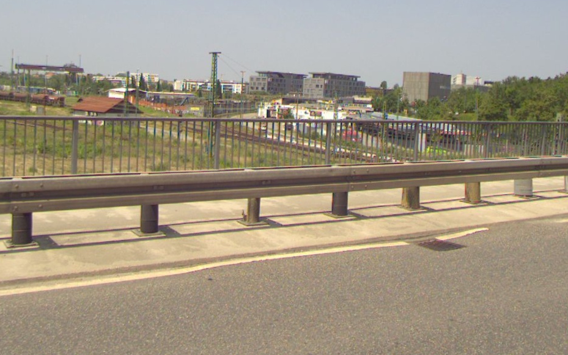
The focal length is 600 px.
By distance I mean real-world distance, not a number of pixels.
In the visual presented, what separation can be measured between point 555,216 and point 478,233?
208cm

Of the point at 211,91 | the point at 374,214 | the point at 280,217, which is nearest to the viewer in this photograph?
the point at 280,217

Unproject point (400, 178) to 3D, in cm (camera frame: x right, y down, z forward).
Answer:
(151, -1, 814)

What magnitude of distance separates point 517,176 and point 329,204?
3.96 m

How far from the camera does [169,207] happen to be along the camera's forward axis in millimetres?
7461

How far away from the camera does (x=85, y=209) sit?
709 cm

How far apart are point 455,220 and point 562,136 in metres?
9.65

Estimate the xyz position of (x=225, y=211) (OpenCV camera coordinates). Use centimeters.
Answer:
(-75, 40, 756)

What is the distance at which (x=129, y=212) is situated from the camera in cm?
707

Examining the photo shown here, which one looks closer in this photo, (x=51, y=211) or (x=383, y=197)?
(x=51, y=211)

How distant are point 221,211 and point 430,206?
121 inches

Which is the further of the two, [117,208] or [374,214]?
[374,214]

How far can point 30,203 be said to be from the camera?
5417 millimetres

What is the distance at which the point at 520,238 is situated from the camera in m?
7.61

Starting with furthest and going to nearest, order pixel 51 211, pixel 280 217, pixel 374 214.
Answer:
pixel 374 214 → pixel 280 217 → pixel 51 211

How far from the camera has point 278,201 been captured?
8353 millimetres

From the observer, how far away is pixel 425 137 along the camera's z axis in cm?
1285

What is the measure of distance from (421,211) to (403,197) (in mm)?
350

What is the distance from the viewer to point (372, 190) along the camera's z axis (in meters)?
9.62

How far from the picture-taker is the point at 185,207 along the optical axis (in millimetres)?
7514

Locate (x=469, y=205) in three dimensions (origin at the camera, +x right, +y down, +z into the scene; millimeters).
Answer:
(2639, 368, 9042)

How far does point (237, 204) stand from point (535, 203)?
15.4 feet

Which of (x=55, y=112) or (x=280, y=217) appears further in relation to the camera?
(x=55, y=112)
